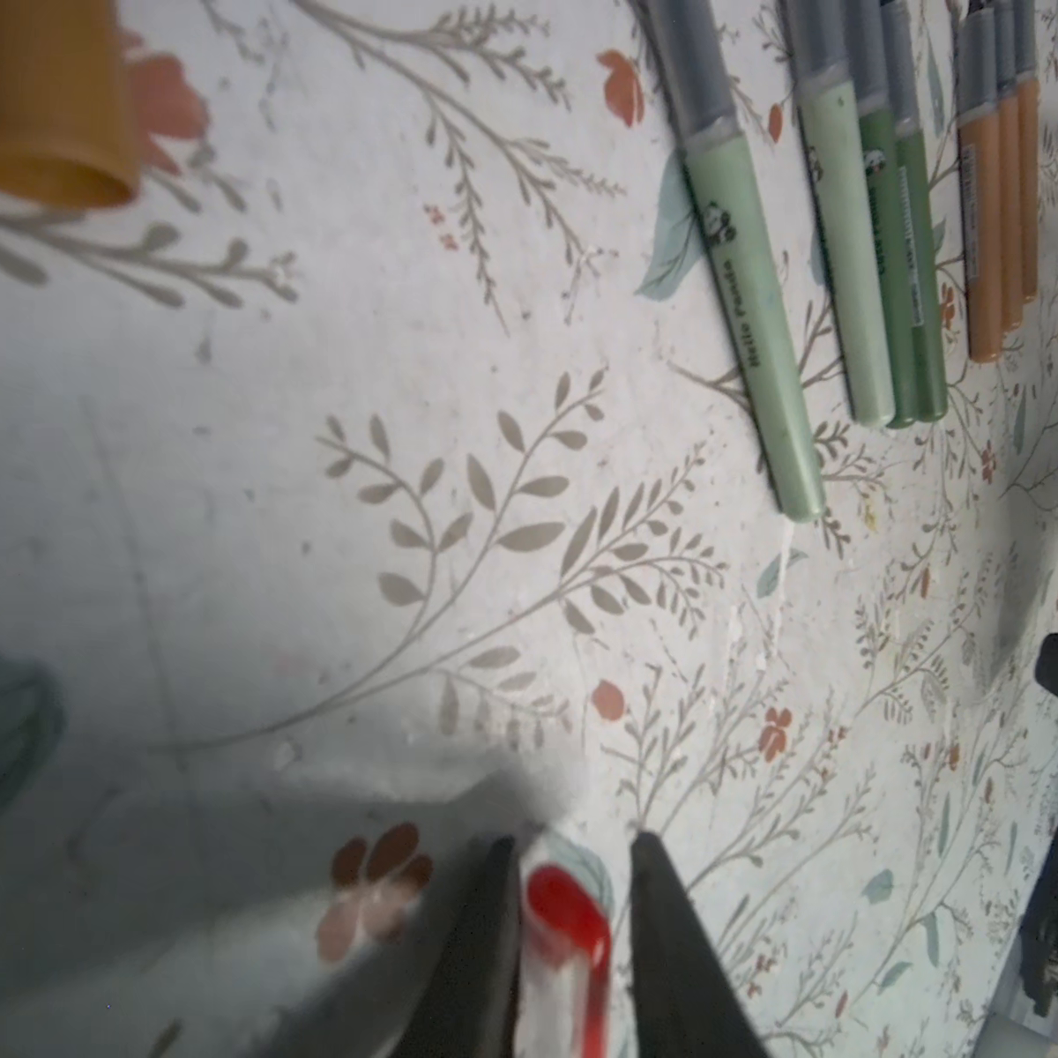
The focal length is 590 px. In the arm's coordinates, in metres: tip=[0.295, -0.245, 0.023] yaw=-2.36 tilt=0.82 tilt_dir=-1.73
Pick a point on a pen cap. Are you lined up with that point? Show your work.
Pen cap: pixel (685, 78)
Going straight down, the gripper lands at: (544, 847)
Gap right in the picture ≈ 0.027 m
Gap up in the picture ≈ 0.127 m
Picture right, in the arm's axes = (cos(yaw), sin(yaw)) = (cos(-2.36), sin(-2.36)) = (-0.710, -0.704)
Picture up, in the arm's axes = (-sin(yaw), cos(yaw)) = (0.704, -0.710)
Move = gap right × picture right + gap up × picture up = 0.027 × (-0.710, -0.704) + 0.127 × (0.704, -0.710) = (0.070, -0.109) m
Goal = tip + move = (0.295, -0.245) + (0.070, -0.109) = (0.365, -0.354) m
Length of the move = √(0.070² + (-0.109)²) = 0.130 m
Lined up (within 0.02 m)? 0.130 ≥ 0.02, so no
